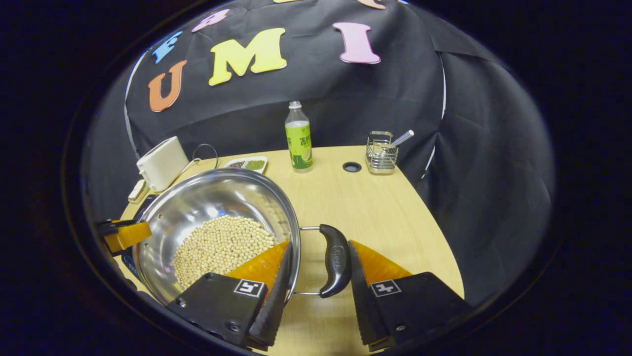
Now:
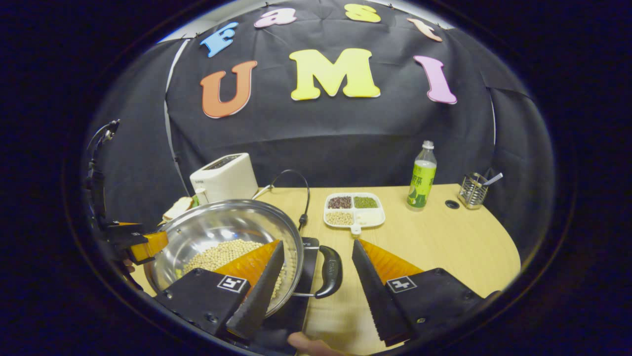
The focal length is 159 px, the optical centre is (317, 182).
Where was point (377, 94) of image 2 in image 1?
[283, 65]
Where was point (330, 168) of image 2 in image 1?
[244, 138]
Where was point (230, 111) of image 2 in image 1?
[167, 104]
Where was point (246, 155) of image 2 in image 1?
[174, 138]
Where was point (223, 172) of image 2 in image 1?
[154, 154]
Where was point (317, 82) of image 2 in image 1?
[229, 66]
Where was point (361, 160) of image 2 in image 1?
[270, 128]
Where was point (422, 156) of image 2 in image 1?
[290, 117]
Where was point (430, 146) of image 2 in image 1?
[297, 106]
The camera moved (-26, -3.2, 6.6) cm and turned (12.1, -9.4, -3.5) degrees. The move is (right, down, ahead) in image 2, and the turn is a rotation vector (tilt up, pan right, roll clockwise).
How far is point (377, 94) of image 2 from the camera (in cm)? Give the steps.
Same point in image 1: (283, 65)
Lens distortion: too large to triangulate
Depth by eye ≈ 50.8 cm
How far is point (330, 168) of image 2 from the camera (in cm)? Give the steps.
Same point in image 1: (244, 138)
Lens distortion: too large to triangulate
Depth by eye ≈ 65.0 cm
